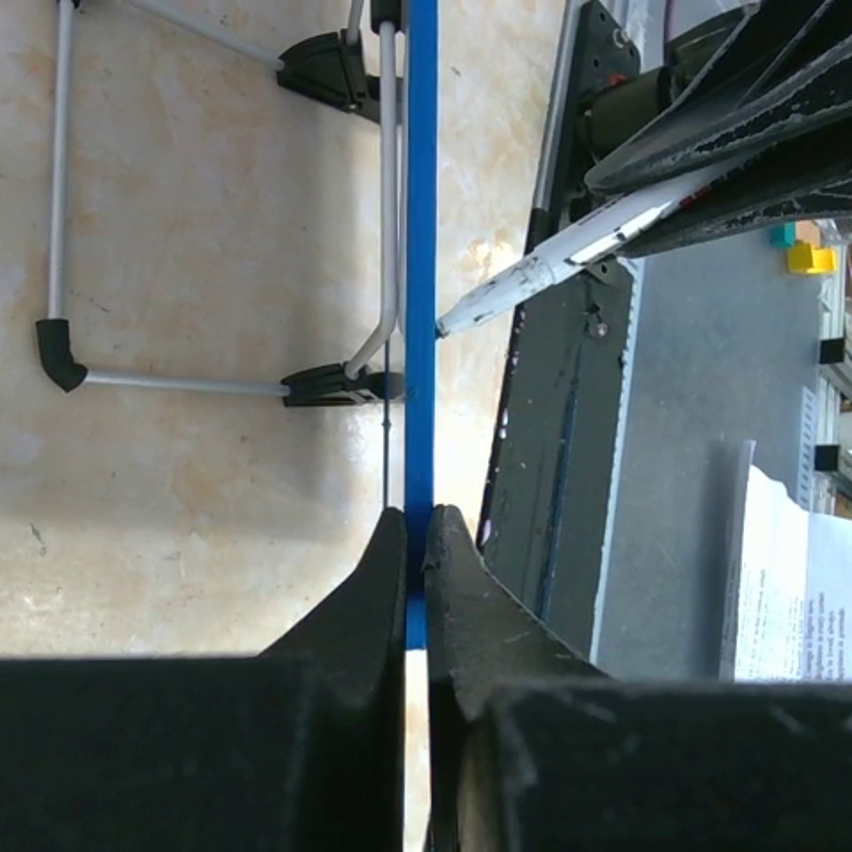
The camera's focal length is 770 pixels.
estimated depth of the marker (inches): 7.0
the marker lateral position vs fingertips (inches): 1.7 right
